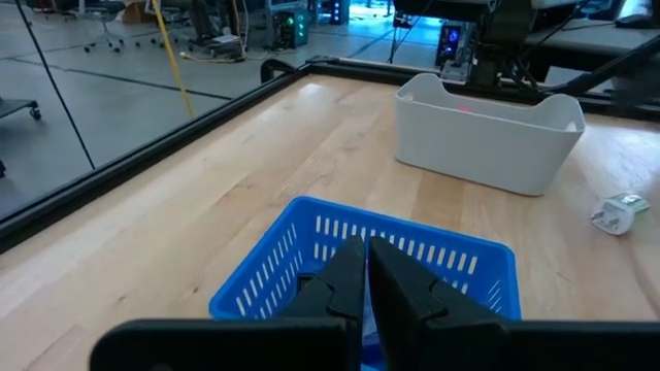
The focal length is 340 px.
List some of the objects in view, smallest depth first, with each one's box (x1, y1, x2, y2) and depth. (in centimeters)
1. blue plastic basket: [209, 196, 521, 319], 26.7 cm
2. white plastic bin: [395, 73, 585, 196], 35.2 cm
3. black computer tower: [274, 8, 309, 48], 370.0 cm

